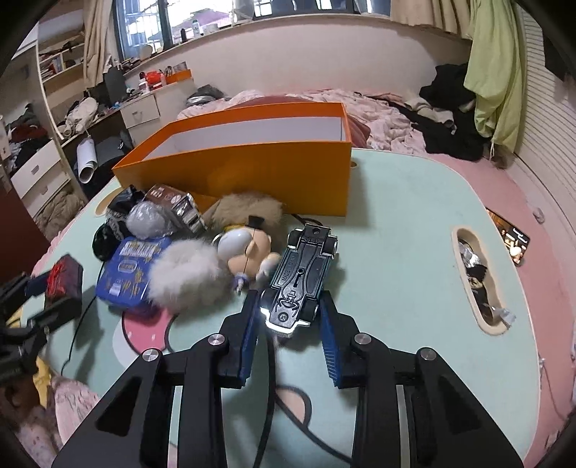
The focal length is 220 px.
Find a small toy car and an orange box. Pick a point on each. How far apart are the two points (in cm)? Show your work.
Small toy car: at (288, 302), depth: about 10.5 cm
Orange box: at (288, 152), depth: about 14.0 cm
Gap across the image: about 9.0 cm
Depth gap = 14.0 - 10.5 = 3.5 cm
Straight-line distance = sqrt(gap across the image^2 + depth gap^2) = sqrt(9.0^2 + 3.5^2) = 9.7 cm
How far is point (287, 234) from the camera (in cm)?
17.0
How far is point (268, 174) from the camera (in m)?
0.16
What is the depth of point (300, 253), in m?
0.12
